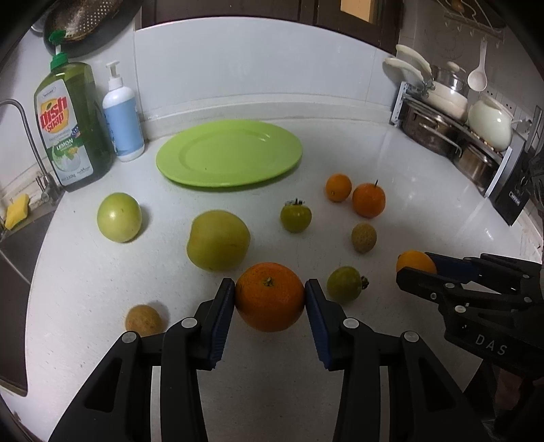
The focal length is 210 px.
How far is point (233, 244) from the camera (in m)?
0.147
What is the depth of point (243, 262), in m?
0.179
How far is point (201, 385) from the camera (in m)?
0.108
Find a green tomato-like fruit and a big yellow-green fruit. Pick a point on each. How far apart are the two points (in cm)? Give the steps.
Green tomato-like fruit: at (296, 218), depth ≈ 19.0 cm
Big yellow-green fruit: at (218, 240), depth ≈ 14.3 cm
Offset across the image ≈ 6.3 cm
Depth offset = 19.0 - 14.3 = 4.7 cm
Total distance = sqrt(offset across the image^2 + depth offset^2) = sqrt(6.3^2 + 4.7^2) = 7.9 cm
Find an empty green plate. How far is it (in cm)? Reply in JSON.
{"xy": [177, 170], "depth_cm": 24.5}
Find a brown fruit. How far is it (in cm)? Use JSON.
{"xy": [143, 321], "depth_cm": 11.3}
